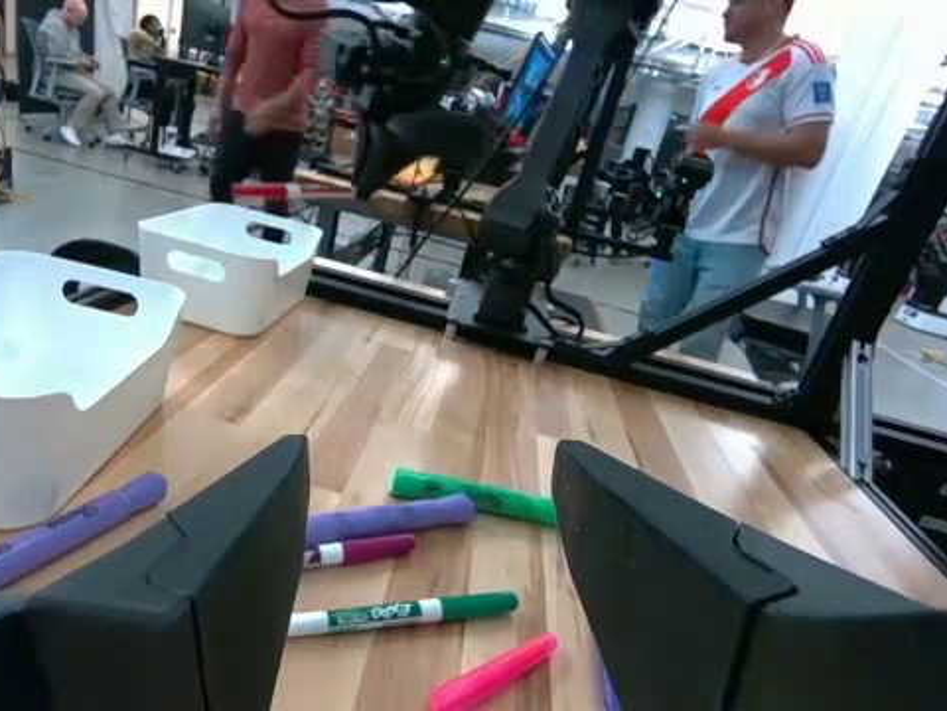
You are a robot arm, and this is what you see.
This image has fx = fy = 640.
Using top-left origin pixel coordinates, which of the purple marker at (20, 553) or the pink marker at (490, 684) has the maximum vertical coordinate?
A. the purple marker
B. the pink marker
B
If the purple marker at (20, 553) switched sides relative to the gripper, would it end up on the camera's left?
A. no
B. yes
A
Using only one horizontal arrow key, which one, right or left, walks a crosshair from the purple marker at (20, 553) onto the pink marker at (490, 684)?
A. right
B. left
A
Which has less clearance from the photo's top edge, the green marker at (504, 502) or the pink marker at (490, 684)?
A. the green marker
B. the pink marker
A
